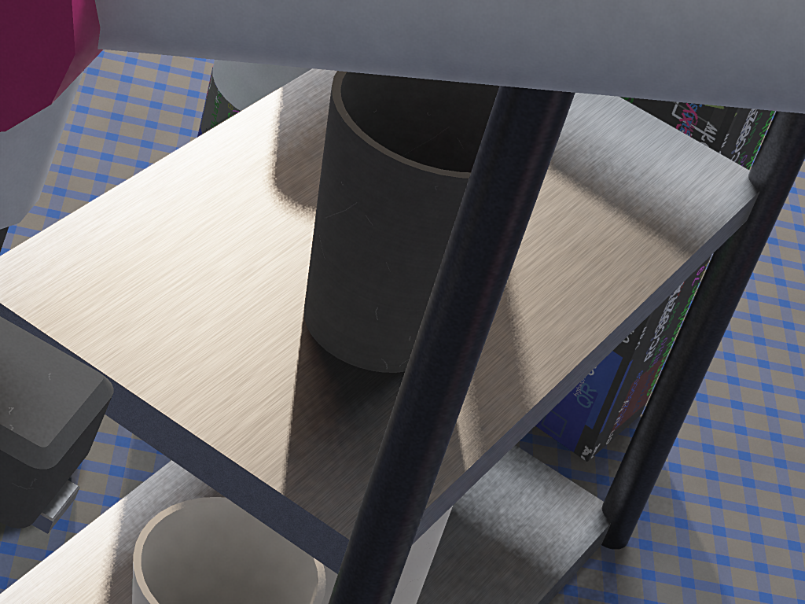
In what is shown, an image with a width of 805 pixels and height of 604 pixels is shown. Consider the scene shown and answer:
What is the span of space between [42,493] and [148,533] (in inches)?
10.82

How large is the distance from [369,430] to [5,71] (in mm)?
273

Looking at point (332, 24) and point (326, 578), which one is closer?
point (332, 24)

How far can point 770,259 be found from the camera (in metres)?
1.20

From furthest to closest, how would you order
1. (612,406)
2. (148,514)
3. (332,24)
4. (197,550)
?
(612,406)
(148,514)
(197,550)
(332,24)

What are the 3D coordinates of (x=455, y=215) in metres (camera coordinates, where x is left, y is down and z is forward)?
(-0.017, -0.028, 0.634)

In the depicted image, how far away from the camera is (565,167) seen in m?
0.81

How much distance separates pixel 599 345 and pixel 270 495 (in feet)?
0.51

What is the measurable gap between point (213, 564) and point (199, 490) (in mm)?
103

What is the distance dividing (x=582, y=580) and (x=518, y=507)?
4.6 centimetres

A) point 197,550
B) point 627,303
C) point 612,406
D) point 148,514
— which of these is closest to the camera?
point 627,303

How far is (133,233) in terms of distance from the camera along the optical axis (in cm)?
71.2

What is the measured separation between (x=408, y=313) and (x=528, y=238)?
11.6 cm

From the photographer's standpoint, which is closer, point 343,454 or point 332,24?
point 332,24

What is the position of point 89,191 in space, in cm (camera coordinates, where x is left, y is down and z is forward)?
(17.1, -6.0, 108.5)

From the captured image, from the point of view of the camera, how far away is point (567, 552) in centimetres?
93.9

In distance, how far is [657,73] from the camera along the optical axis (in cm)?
38.0

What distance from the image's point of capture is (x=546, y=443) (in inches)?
40.13

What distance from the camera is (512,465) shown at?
0.98m

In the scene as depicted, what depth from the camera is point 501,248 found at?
1.741 feet

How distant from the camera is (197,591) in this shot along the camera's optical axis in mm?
818

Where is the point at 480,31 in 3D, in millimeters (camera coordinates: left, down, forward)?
(-15, -53, 386)

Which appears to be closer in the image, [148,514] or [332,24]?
[332,24]
